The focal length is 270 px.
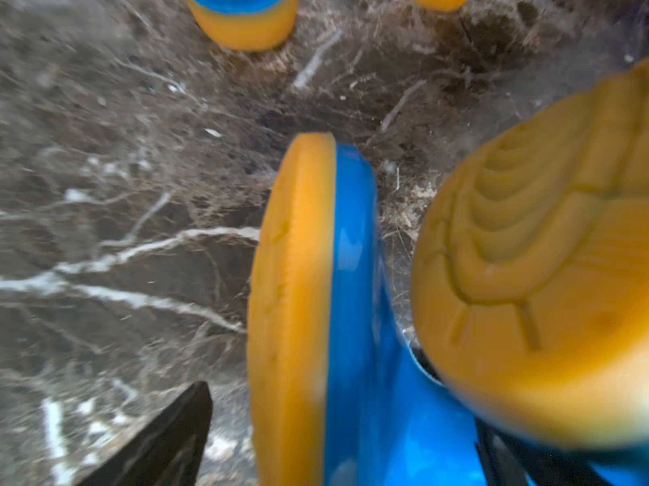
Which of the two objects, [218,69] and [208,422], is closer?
[208,422]

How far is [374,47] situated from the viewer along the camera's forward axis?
0.158 meters

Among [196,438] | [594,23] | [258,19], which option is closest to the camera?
[196,438]

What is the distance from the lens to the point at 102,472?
6.4cm

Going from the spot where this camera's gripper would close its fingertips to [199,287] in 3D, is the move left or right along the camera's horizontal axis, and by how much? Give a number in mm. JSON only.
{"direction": "left", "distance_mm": 69}

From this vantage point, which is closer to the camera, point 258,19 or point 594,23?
point 258,19

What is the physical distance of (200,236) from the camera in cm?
14.4

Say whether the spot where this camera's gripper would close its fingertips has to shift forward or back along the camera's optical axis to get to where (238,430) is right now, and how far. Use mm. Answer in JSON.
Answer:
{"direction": "forward", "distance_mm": 47}

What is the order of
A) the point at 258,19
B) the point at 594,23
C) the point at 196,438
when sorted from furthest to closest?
the point at 594,23 → the point at 258,19 → the point at 196,438

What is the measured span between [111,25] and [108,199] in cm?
8.1

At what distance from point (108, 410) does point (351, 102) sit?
193mm

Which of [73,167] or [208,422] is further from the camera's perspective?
[73,167]

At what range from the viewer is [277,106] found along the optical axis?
0.493 feet

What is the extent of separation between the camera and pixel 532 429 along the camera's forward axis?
0.207 ft

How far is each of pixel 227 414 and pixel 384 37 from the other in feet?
0.704

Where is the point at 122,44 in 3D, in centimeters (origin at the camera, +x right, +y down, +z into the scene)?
(-10.0, -9.3, 14.1)

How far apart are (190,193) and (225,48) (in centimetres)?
7.5

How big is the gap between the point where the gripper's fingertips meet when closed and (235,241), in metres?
0.088

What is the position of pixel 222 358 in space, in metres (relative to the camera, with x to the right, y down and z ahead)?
(-0.052, 0.055, 0.143)

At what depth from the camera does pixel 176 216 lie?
0.467 feet

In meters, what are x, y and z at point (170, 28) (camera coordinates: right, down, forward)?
(-0.079, -0.104, 0.144)

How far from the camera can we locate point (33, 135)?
0.136 metres

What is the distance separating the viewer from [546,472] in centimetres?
6.0

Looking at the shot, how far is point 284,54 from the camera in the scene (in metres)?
0.152

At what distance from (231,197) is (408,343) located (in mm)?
120

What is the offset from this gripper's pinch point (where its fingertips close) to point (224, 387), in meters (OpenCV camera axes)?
(-0.056, 0.019, 0.047)

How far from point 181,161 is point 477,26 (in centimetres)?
19.4
